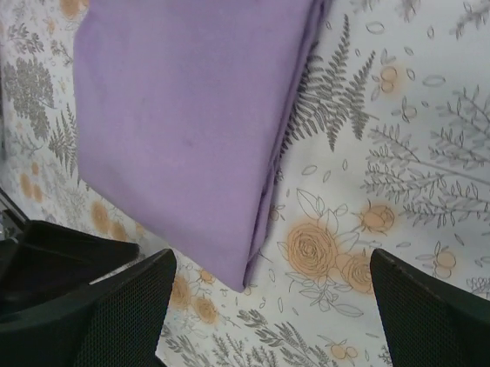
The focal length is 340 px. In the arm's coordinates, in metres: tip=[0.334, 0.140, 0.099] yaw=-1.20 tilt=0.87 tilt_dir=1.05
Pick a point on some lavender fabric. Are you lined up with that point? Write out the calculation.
Lavender fabric: pixel (186, 83)
Spot straight below the gripper: (356, 216)
Error right in the picture ≈ -0.126 m
Error up in the picture ≈ 0.088 m
Picture right, in the arm's axes = (cos(yaw), sin(yaw)) = (cos(-1.20), sin(-1.20)) = (0.362, -0.932)
Picture up, in the arm's axes = (-sin(yaw), cos(yaw)) = (0.932, 0.362)
Move = error right * picture right + error up * picture up = -0.126 * (0.362, -0.932) + 0.088 * (0.932, 0.362) = (0.036, 0.149) m
New position = tip + move = (0.334, 0.140) + (0.036, 0.149) = (0.370, 0.289) m
Distance to move = sqrt(0.036^2 + 0.149^2) = 0.153 m
Lined up (within 0.02 m)? 0.153 >= 0.02, so no
